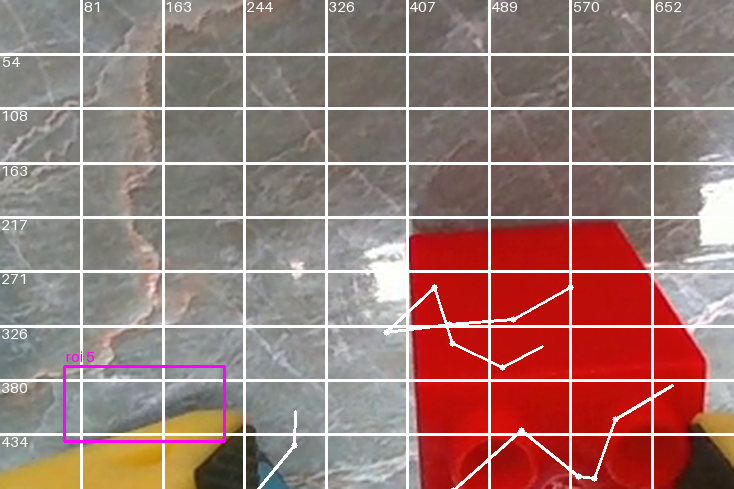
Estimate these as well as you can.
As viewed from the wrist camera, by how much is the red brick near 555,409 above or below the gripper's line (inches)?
I'd say 0.4 inches up.
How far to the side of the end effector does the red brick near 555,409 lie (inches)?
0.3 inches right to line up with the red brick near 555,409.
